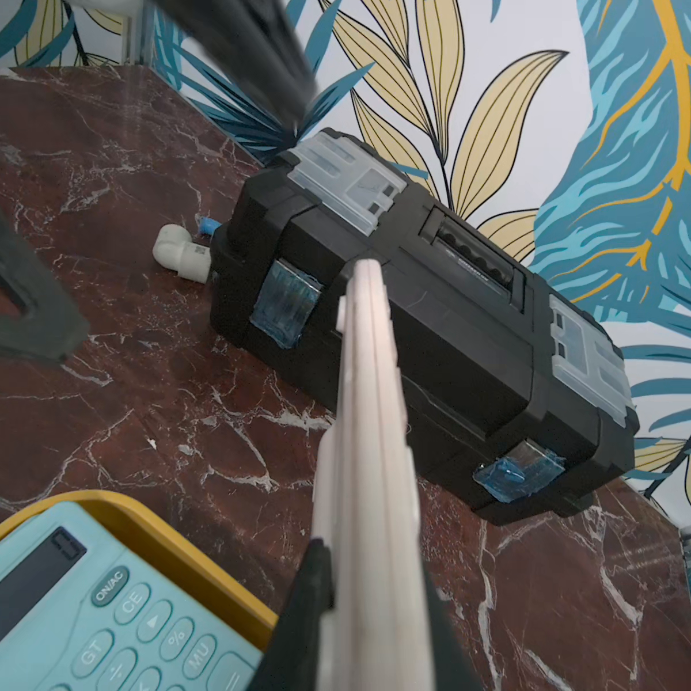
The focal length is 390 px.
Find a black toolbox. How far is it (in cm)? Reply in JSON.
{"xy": [517, 392], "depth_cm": 31.8}
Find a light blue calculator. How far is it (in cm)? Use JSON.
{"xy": [61, 615], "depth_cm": 18.4}
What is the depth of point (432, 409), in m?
0.35
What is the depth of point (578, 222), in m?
0.51
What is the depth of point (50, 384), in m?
0.31
